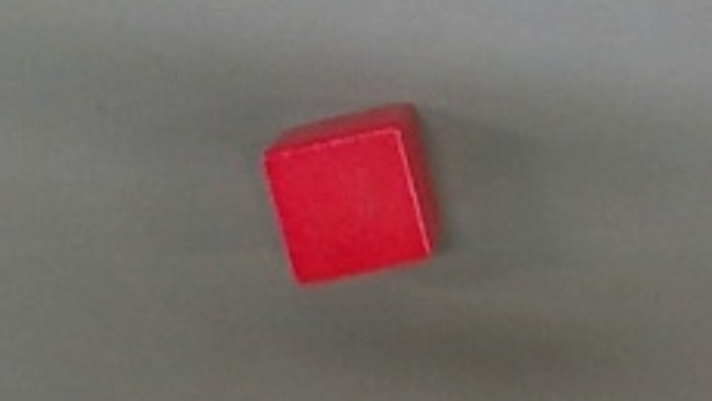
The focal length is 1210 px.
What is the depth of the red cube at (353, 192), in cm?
41.9
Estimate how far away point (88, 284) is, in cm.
46.9
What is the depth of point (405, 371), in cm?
47.9
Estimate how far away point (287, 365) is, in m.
0.477
